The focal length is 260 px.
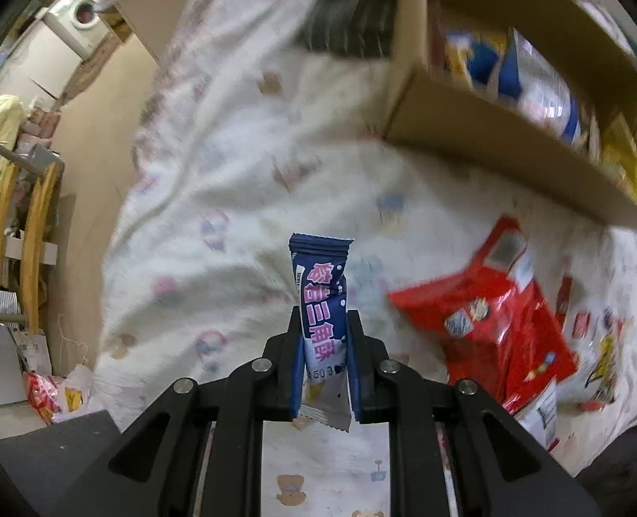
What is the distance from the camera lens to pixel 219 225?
0.16m

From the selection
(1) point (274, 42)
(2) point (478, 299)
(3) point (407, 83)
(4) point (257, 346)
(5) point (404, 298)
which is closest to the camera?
(3) point (407, 83)

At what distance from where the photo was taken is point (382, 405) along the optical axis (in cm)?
6.4

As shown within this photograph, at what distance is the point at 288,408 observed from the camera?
0.211 feet

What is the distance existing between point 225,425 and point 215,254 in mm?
116

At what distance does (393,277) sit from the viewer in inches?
5.59

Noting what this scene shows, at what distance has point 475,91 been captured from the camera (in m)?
0.07

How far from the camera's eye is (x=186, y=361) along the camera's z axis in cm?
14.3

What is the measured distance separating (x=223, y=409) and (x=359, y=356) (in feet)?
0.16

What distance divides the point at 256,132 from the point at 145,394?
202mm

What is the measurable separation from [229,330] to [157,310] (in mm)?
53

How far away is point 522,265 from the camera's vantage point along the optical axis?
0.365ft

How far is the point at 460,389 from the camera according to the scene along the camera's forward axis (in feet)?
0.20

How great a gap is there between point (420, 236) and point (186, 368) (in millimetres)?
170

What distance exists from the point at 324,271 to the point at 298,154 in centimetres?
8.5

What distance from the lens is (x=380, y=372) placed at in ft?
0.24

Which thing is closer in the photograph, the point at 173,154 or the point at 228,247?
the point at 228,247

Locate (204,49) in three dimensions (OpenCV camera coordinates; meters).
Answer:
(-0.114, -0.204, 0.170)

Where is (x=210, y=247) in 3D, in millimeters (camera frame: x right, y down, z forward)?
(-69, -7, 154)

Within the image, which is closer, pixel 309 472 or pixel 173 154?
pixel 309 472

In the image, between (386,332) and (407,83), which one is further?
(386,332)

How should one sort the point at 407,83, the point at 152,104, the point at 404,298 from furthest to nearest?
1. the point at 152,104
2. the point at 404,298
3. the point at 407,83

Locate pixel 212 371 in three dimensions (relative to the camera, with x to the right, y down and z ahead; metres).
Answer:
(-0.068, 0.072, 0.143)
